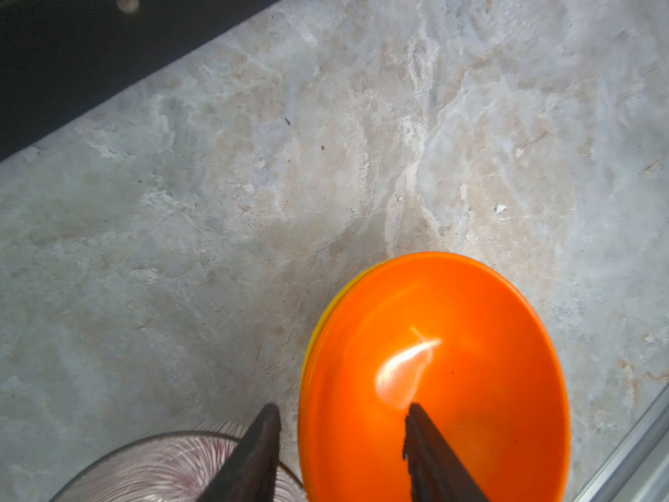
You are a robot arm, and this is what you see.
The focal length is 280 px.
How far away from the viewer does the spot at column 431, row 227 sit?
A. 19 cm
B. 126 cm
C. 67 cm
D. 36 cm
A
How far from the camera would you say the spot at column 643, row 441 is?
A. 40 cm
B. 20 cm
B
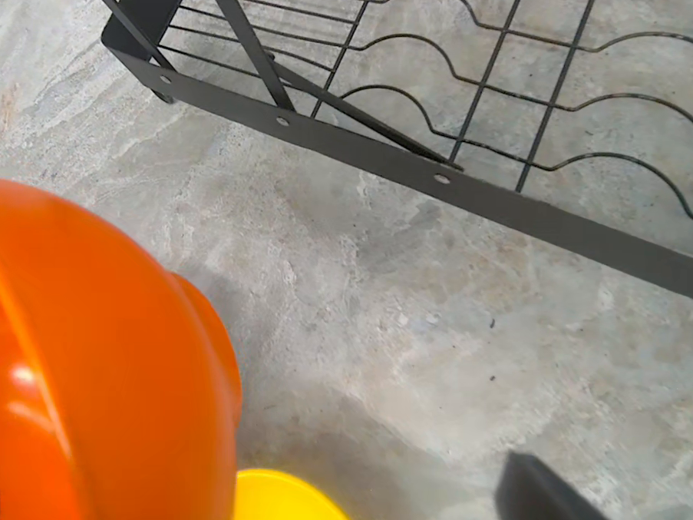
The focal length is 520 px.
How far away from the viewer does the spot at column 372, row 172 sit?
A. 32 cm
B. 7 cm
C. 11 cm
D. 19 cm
A
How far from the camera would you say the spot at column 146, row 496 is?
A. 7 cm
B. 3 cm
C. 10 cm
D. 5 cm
A
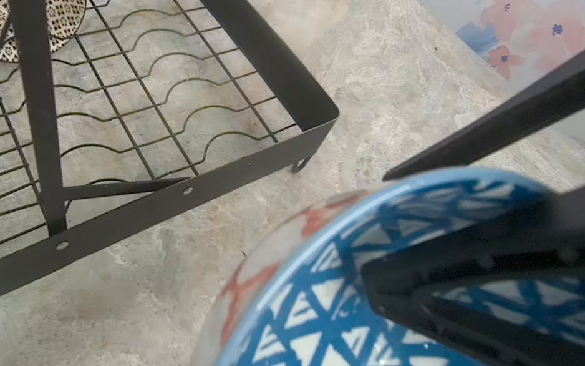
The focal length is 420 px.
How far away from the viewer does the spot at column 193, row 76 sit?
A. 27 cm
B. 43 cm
B
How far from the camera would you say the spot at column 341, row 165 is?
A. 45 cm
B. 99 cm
A
